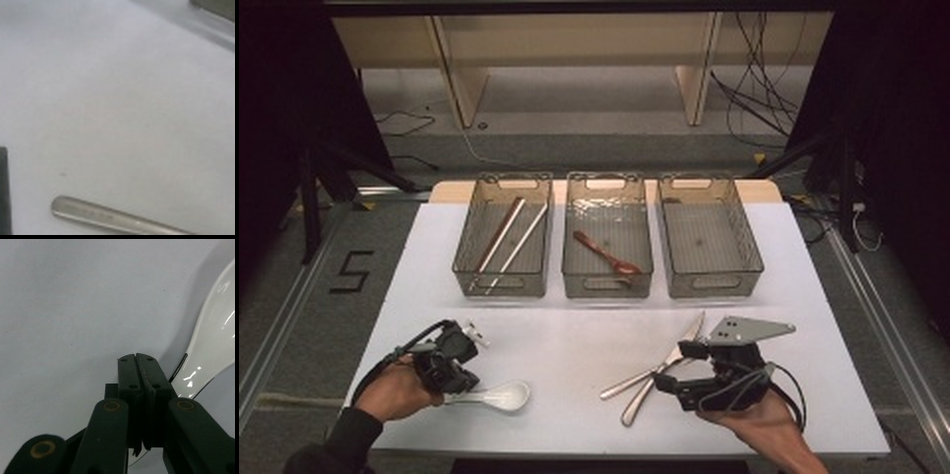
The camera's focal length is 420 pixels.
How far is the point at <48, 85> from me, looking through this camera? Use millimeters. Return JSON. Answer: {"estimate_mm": 300}
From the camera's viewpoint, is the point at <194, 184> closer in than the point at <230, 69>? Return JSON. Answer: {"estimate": true}
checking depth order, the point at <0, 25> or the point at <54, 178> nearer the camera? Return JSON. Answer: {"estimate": "point at <54, 178>"}
